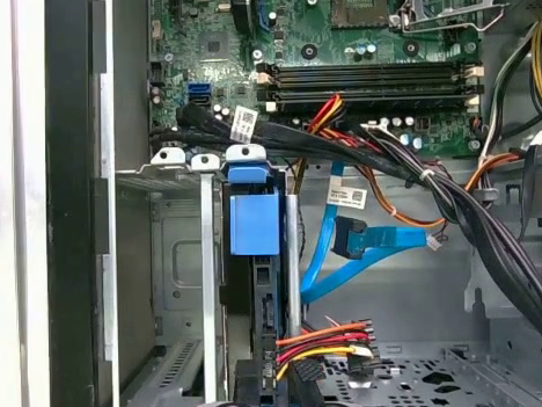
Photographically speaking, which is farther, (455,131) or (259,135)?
(455,131)

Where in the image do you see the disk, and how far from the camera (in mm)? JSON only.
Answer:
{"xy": [254, 225], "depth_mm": 200}

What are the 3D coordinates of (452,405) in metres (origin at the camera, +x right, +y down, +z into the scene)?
(0.102, 0.114, 0.264)

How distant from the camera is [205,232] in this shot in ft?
0.667

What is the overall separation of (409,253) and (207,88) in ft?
0.642

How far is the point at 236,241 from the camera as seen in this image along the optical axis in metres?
0.199

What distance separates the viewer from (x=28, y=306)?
0.355 meters

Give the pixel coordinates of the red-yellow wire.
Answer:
[329, 336]

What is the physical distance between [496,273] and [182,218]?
8.56 inches

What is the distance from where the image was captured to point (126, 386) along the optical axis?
0.257m

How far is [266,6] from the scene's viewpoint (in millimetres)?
345

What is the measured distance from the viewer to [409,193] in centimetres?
35.3

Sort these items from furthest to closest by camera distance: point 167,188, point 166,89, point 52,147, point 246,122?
point 166,89
point 167,188
point 246,122
point 52,147

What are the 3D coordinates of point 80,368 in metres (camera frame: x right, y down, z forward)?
(-0.077, 0.067, 0.181)

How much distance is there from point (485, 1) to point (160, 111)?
9.49 inches

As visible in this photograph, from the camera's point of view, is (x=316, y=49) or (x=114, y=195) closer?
(x=114, y=195)

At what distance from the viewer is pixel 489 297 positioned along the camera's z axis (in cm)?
29.8

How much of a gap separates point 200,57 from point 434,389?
0.911ft

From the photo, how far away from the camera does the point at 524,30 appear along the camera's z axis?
0.352m
